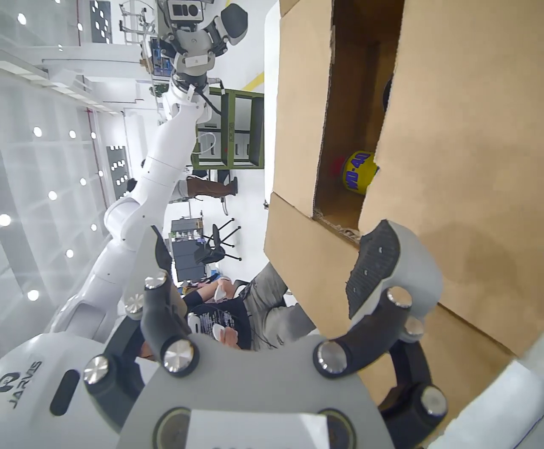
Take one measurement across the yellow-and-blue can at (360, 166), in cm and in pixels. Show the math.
Actual span ≈ 6.0 cm
Opposite edges: (349, 190), (368, 152)
Apparent span = √((368 - 349)² + (190 - 152)²) = 42 px
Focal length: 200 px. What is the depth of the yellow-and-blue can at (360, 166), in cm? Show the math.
Depth = focal length × actual span / apparent span = 200 × 6.0 / 42 = 28.6 cm
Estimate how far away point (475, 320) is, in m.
0.110
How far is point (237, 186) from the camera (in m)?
3.194
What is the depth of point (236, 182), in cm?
321.3
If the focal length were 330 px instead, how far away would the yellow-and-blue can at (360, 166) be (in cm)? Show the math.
Depth = focal length × actual span / apparent span = 330 × 6.0 / 42 = 47.1 cm
